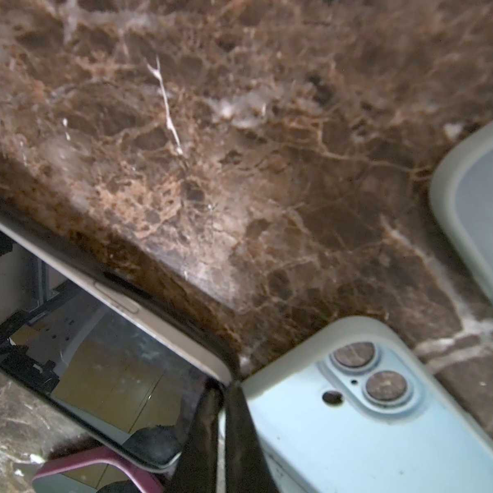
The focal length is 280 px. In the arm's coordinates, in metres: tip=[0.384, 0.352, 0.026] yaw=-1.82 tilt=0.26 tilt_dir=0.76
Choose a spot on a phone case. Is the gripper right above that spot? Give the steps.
Phone case: at (341, 440)
Spot straight below the gripper: (227, 371)
Offset right in the image ≈ 0.044 m
Offset up in the image ≈ -0.025 m
Image right, in the arm's axes = (cos(yaw), sin(yaw)) = (cos(-1.82), sin(-1.82)) = (-0.247, -0.969)
Image up, in the arm's axes = (-sin(yaw), cos(yaw)) = (0.969, -0.247)
Move = offset right × image right + offset up × image up = 0.044 × (-0.247, -0.969) + (-0.025) × (0.969, -0.247) = (-0.035, -0.036) m
Goal = tip + move = (0.384, 0.352) + (-0.035, -0.036) = (0.349, 0.316) m
Length of the move = √((-0.035)² + (-0.036)²) = 0.050 m
Lined up (within 0.02 m)? 0.050 ≥ 0.02, so no
